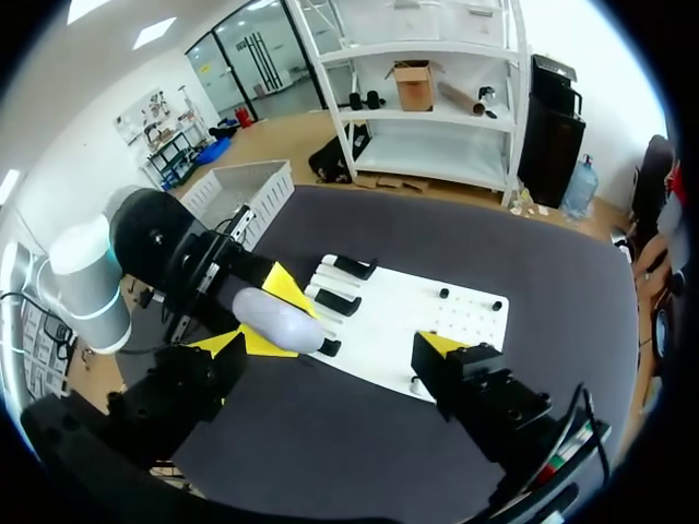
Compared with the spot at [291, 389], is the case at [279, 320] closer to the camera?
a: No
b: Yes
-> b: Yes
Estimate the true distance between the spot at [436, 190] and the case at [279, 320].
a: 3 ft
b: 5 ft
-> b: 5 ft
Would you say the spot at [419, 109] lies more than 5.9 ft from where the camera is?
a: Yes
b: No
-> b: No
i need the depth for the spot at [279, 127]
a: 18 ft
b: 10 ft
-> b: 10 ft
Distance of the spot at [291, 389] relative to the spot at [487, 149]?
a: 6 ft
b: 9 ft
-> a: 6 ft
